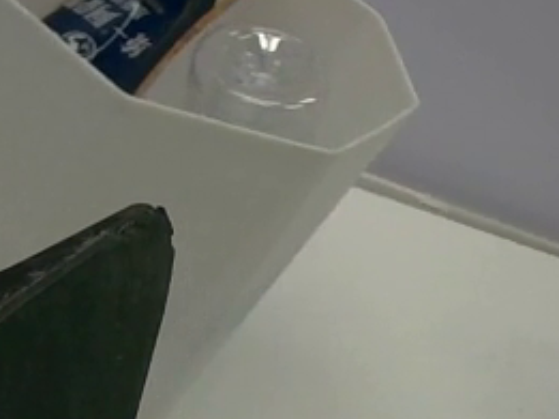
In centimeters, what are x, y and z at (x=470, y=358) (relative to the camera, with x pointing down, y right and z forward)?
(13.2, 17.0, 74.2)

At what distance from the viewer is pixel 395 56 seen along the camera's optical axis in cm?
44.1

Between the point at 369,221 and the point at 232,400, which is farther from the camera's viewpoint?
the point at 369,221

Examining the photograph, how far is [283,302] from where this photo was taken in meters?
0.698

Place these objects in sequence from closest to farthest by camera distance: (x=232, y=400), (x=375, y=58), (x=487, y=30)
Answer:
(x=375, y=58) < (x=232, y=400) < (x=487, y=30)

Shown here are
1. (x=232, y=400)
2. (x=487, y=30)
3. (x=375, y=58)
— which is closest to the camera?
(x=375, y=58)

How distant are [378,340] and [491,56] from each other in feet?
1.032

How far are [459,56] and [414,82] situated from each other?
0.175 feet

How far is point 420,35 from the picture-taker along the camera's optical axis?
0.808 m

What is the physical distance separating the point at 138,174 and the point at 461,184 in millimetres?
647

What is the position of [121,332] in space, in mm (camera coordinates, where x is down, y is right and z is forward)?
(18, -23, 136)

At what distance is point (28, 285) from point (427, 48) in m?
0.746

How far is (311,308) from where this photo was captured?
70.7cm

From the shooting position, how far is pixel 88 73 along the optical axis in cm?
31.3

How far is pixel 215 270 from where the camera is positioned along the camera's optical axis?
15.29 inches

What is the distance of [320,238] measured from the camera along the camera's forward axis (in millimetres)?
780

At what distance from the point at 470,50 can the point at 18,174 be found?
22.21 inches

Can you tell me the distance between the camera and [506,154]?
0.903 metres

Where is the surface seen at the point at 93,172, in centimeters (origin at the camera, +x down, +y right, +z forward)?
(-1.5, -7.0, 34.2)

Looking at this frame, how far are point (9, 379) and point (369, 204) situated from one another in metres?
0.764

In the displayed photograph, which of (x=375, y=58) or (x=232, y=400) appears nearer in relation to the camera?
(x=375, y=58)

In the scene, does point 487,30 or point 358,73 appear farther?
point 487,30

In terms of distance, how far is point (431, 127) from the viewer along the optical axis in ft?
2.883
